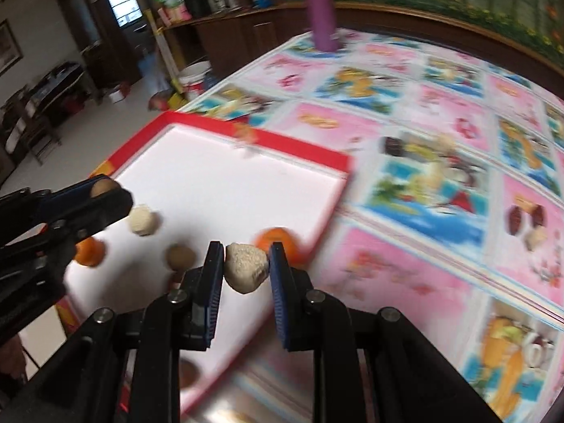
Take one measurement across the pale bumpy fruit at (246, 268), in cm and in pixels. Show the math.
True size ≈ 2.5 cm
Endpoints: (246, 243), (246, 294)
Size in pixels = 294 - 243 = 51 px
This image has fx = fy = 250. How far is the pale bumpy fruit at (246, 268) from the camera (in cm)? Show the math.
Depth = focal length * true size / size in pixels = 250 * 2.5 / 51 = 12.3 cm
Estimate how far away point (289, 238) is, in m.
0.162
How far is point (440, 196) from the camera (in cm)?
18.1
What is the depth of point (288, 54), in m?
0.465
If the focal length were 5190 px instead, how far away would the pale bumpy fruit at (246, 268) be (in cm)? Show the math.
Depth = focal length * true size / size in pixels = 5190 * 2.5 / 51 = 254.4 cm
